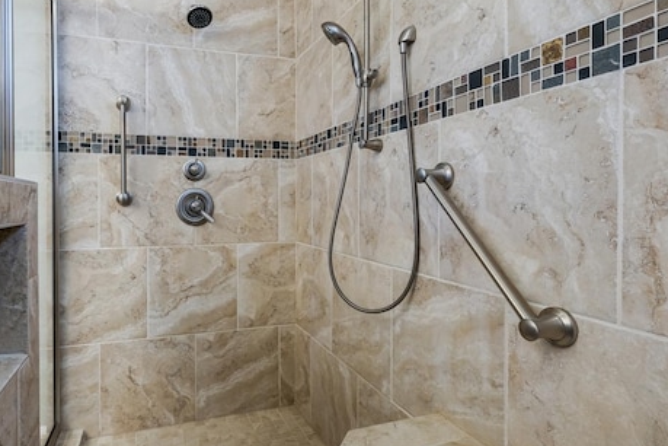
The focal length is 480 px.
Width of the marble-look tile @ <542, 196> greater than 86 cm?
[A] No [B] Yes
A

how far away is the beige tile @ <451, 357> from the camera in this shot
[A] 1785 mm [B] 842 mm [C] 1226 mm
C

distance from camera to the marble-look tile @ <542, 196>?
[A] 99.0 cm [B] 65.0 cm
A

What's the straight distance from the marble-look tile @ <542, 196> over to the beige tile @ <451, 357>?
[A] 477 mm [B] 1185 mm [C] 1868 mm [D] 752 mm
A

